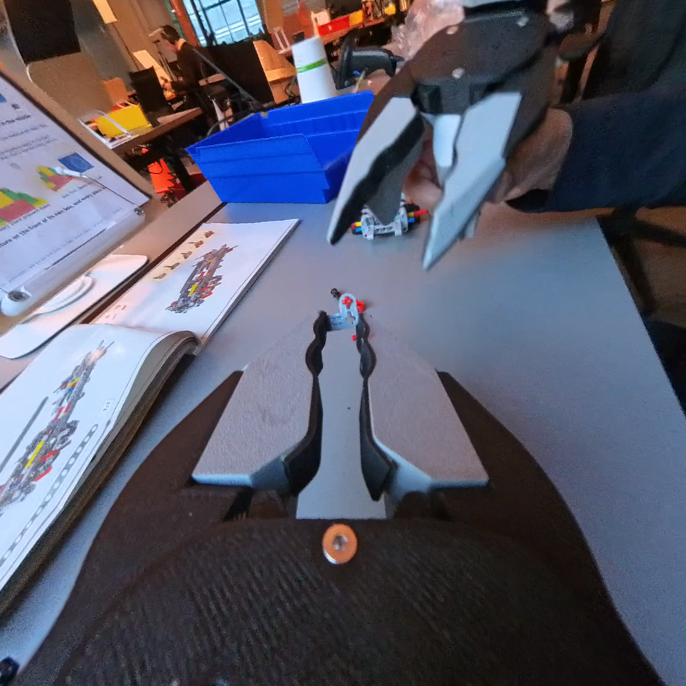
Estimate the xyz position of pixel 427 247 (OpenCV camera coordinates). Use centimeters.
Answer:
(4.3, -4.9, 14.6)

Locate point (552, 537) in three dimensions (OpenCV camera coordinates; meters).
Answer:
(0.040, 0.037, 0.054)

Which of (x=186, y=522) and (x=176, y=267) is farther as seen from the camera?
(x=176, y=267)

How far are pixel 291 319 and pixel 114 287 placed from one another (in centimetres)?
32.7

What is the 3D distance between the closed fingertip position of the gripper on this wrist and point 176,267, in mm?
381

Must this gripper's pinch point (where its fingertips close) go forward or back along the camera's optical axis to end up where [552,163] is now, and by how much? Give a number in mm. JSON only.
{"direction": "forward", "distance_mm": 80}

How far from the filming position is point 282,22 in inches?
105.41

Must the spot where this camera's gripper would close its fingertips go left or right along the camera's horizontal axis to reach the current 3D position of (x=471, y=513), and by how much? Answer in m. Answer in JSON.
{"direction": "right", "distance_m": 0.026}

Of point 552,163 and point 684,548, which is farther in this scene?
point 552,163

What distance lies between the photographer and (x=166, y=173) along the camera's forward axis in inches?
90.93

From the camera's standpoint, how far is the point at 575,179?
243 millimetres

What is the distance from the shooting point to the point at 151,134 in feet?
5.201

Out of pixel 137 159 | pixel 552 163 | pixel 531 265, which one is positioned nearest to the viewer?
pixel 552 163

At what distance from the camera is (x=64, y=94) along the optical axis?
4.412 feet

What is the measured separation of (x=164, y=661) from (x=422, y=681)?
0.034 metres

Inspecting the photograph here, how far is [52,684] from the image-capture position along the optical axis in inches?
1.53

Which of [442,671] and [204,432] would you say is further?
[204,432]

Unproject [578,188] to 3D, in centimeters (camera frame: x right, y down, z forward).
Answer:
(20.3, -13.3, 24.8)

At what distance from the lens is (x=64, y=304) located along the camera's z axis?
0.424 metres

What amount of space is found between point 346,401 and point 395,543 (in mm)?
169

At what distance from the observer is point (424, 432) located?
0.245 ft

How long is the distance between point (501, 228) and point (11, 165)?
575 mm

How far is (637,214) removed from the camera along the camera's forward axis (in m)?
1.154

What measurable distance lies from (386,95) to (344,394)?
0.205 meters

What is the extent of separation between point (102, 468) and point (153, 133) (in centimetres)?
205.8

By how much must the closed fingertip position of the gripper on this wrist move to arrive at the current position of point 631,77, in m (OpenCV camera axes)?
(0.768, -0.692, 0.614)

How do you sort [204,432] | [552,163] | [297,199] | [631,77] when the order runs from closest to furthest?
[204,432] → [552,163] → [297,199] → [631,77]
